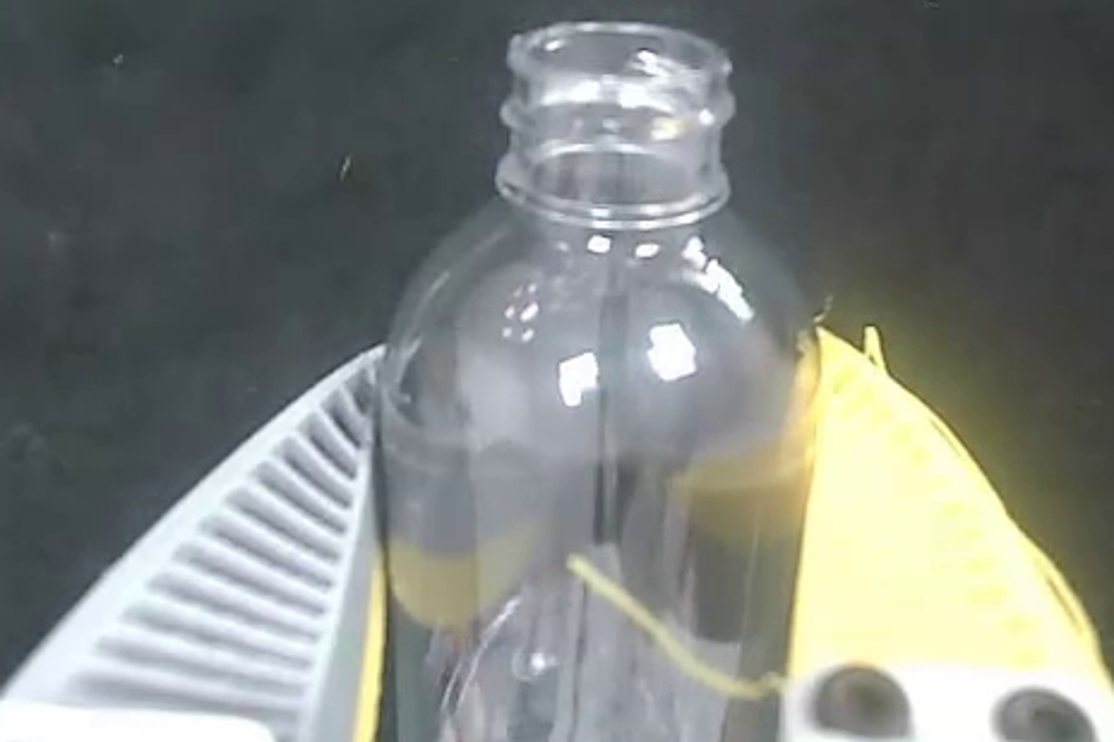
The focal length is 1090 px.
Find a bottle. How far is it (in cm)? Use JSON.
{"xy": [599, 385], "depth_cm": 10.1}
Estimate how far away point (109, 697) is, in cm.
8.1
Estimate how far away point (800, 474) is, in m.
0.106
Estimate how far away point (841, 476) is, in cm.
10.8
